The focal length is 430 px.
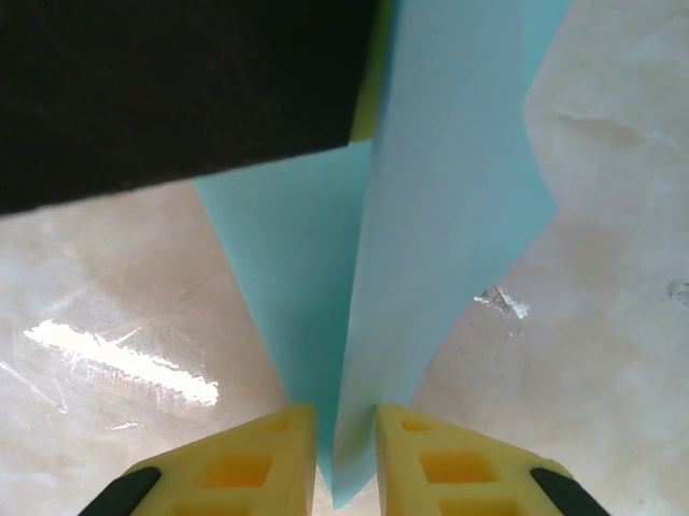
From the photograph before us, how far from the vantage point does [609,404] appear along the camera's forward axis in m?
0.114

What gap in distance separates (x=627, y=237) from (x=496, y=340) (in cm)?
4.2

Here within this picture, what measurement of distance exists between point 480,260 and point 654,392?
2.56 inches

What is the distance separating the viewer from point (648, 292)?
0.110 meters

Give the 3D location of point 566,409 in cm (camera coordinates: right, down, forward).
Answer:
(6.0, 4.0, 11.3)

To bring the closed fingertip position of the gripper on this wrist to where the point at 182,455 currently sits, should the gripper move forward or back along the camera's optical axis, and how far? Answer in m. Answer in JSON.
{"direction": "back", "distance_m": 0.026}

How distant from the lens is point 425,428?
7.6 cm

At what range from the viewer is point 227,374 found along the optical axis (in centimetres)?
10.4

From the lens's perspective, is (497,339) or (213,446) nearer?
(213,446)

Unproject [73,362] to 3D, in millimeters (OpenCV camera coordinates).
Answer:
(-65, 24, 100)

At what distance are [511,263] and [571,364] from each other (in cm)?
3.3

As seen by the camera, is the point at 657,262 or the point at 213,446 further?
the point at 657,262

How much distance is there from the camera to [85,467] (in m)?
0.104

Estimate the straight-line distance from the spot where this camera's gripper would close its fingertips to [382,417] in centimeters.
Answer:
1.5

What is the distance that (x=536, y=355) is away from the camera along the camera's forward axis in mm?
110

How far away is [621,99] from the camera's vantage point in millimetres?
101

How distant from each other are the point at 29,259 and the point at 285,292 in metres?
0.058

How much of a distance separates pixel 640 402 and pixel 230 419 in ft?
0.361

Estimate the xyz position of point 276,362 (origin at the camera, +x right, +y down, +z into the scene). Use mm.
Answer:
(-17, 25, 104)

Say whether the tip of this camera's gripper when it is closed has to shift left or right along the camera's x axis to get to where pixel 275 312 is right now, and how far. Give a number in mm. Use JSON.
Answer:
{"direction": "left", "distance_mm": 18}

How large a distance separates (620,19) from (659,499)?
13.0cm

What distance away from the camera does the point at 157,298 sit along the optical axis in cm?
9.9

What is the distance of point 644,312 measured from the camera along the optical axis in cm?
11.1

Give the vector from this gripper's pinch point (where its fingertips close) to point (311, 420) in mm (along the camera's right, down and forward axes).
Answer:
(-7, -4, -11)
